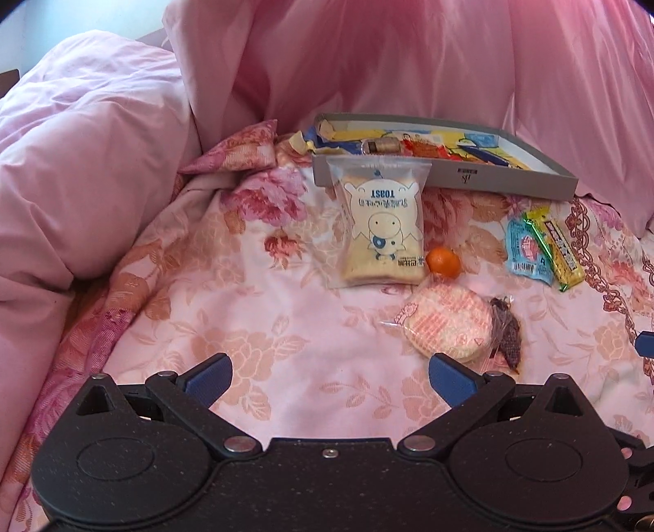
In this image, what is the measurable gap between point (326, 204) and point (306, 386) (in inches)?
8.55

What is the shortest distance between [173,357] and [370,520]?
0.185 meters

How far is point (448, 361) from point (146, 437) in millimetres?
115

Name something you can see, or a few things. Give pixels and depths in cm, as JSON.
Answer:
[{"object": "pink duvet", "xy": [90, 156], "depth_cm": 19.1}, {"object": "round rice cracker pack", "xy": [446, 323], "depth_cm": 21.8}, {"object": "yellow candy bar", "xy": [562, 254], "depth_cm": 28.8}, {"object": "blue packet", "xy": [525, 250], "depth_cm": 30.2}, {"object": "toast packet", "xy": [382, 229], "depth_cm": 27.6}, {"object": "grey box", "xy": [446, 180], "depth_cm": 29.7}]

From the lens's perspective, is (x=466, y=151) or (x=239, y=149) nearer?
(x=239, y=149)

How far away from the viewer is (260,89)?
0.386 meters

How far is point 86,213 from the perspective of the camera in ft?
0.645

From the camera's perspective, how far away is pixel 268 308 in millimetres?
251

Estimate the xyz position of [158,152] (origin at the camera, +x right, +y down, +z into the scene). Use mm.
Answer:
(-186, -141, 272)

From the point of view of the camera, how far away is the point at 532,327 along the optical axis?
0.762ft

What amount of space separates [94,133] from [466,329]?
364 millimetres

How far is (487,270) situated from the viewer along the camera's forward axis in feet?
0.971

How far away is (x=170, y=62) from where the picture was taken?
0.370 meters

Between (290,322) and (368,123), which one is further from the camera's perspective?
(368,123)

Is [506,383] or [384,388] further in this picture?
[384,388]

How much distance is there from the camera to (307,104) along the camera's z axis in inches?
18.97

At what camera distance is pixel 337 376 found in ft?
0.650

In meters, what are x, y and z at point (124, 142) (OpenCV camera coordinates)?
(-0.205, -0.140, 0.230)
